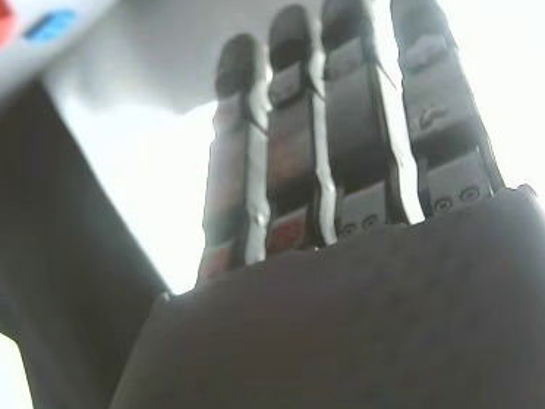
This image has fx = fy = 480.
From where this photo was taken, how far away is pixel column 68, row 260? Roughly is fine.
Roughly 80 centimeters
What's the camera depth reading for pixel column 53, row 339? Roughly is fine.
Roughly 79 centimeters
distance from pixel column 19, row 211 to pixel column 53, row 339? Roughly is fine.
Roughly 21 centimeters
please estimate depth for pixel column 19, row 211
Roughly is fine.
Roughly 78 centimeters
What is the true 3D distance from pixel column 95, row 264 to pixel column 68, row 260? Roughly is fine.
Roughly 5 centimeters
